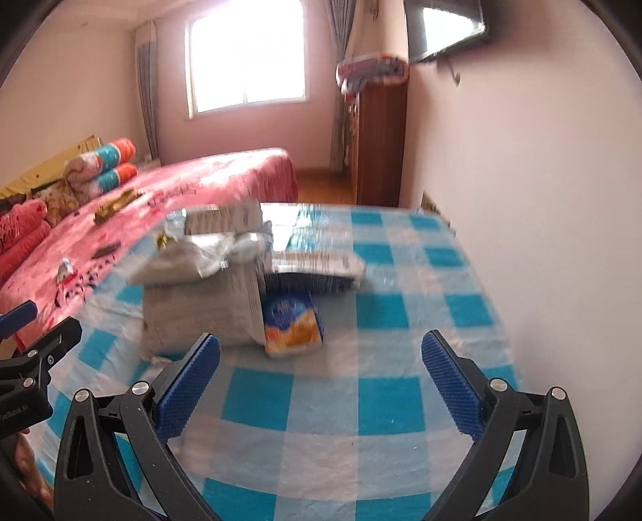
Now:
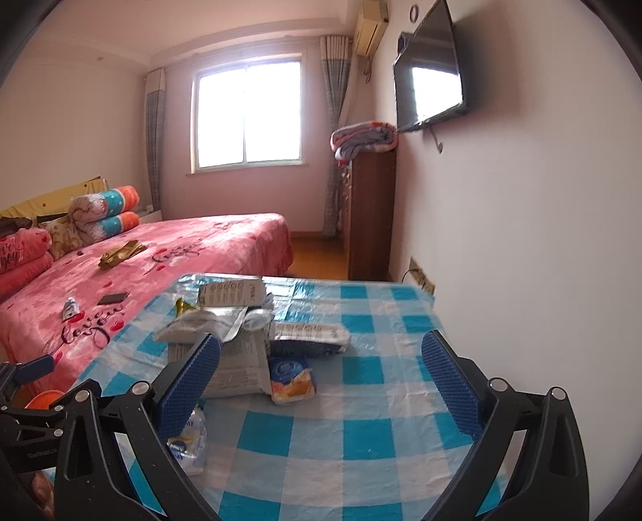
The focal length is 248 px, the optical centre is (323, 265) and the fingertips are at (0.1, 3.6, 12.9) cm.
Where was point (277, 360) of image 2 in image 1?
[272, 298]
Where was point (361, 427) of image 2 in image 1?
[381, 389]
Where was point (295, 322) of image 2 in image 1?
[297, 251]
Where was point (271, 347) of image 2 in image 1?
[266, 282]
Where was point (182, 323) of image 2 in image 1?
[158, 259]
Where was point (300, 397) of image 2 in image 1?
[303, 347]
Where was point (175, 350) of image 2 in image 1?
[152, 295]
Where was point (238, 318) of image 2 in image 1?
[225, 248]
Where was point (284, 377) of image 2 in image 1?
[281, 320]
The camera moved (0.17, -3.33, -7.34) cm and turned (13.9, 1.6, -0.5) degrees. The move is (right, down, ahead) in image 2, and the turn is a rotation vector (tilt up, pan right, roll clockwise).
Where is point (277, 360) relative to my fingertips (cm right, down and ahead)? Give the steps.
In image 1: (272, 298)
Lens distortion: too large to triangulate
Depth by eye ~ 32.1 cm
Right of the camera ~ -6.4 cm
Down from the camera ~ 13.2 cm
From the fingertips = (right, down, depth) - fingertips = (-6.4, 13.2, 32.1) - (0.1, 3.6, 12.9) = (-6.5, 9.6, 19.2) cm
Between the fingers? no
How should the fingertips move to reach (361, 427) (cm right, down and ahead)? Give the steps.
In image 1: (381, 389)
Lens distortion: too large to triangulate
Depth by eye ~ 23.6 cm
Right of the camera ~ 4.3 cm
Down from the camera ~ 18.6 cm
From the fingertips = (right, down, depth) - fingertips = (4.3, 18.6, 23.6) - (0.1, 3.6, 12.9) = (4.2, 15.0, 10.7) cm
Between the fingers? no
